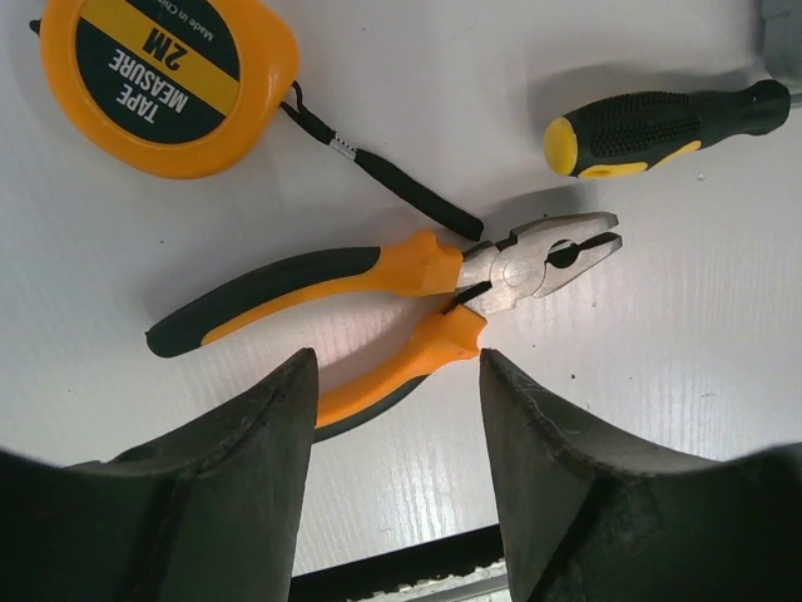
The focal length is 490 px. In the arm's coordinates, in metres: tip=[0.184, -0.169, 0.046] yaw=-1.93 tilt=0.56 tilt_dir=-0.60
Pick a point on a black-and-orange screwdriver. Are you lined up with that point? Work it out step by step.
Black-and-orange screwdriver: at (624, 134)
Going straight down, the gripper lands at: (384, 321)
Offset right in the picture ≈ 0.072 m
Offset up in the picture ≈ 0.065 m
Picture right, in the arm's axes = (cos(yaw), sin(yaw)) = (cos(-1.93), sin(-1.93)) = (-0.352, -0.936)
Picture up, in the arm's axes = (-sin(yaw), cos(yaw)) = (0.936, -0.352)
Move = offset right × picture right + offset up × picture up = 0.072 × (-0.352, -0.936) + 0.065 × (0.936, -0.352) = (0.035, -0.090) m
Target = tip + move = (0.184, -0.169) + (0.035, -0.090) = (0.219, -0.259) m
Length of the move = √(0.035² + (-0.090)²) = 0.097 m
Lined up (within 0.02 m)? 0.097 ≥ 0.02, so no
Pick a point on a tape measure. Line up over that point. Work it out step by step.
Tape measure: at (173, 84)
Going straight down, the gripper lands at: (384, 321)
Offset right in the picture ≈ -0.057 m
Offset up in the picture ≈ 0.080 m
Picture right, in the arm's axes = (cos(yaw), sin(yaw)) = (cos(-1.93), sin(-1.93)) = (-0.352, -0.936)
Picture up, in the arm's axes = (-sin(yaw), cos(yaw)) = (0.936, -0.352)
Move = offset right × picture right + offset up × picture up = -0.057 × (-0.352, -0.936) + 0.080 × (0.936, -0.352) = (0.095, 0.025) m
Target = tip + move = (0.184, -0.169) + (0.095, 0.025) = (0.279, -0.144) m
Length of the move = √(0.095² + 0.025²) = 0.098 m
Lined up already (within 0.02 m)? 0.098 ≥ 0.02, so no
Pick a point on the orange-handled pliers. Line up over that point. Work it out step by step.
Orange-handled pliers: at (544, 253)
Going straight down, the gripper lands at: (384, 321)
Offset right in the picture ≈ 0.053 m
Offset up in the picture ≈ 0.027 m
Picture right, in the arm's axes = (cos(yaw), sin(yaw)) = (cos(-1.93), sin(-1.93)) = (-0.352, -0.936)
Picture up, in the arm's axes = (-sin(yaw), cos(yaw)) = (0.936, -0.352)
Move = offset right × picture right + offset up × picture up = 0.053 × (-0.352, -0.936) + 0.027 × (0.936, -0.352) = (0.007, -0.059) m
Target = tip + move = (0.184, -0.169) + (0.007, -0.059) = (0.191, -0.228) m
Length of the move = √(0.007² + (-0.059)²) = 0.059 m
Lined up already (within 0.02 m)? 0.059 ≥ 0.02, so no
